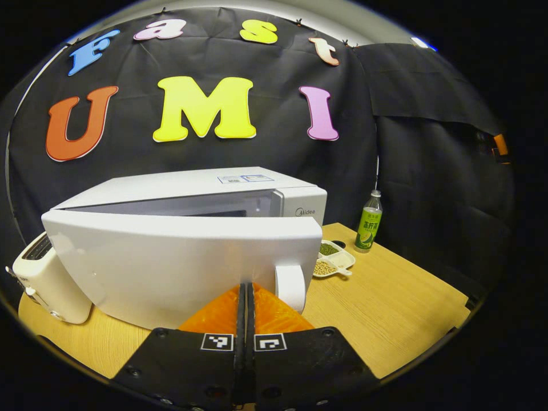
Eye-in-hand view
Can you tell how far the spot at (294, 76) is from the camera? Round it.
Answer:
62 centimetres
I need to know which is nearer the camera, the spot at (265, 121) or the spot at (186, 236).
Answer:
the spot at (186, 236)
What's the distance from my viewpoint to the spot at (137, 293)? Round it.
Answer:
13 centimetres
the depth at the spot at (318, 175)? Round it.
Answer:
78 centimetres
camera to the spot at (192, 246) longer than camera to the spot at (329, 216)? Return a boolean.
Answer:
false
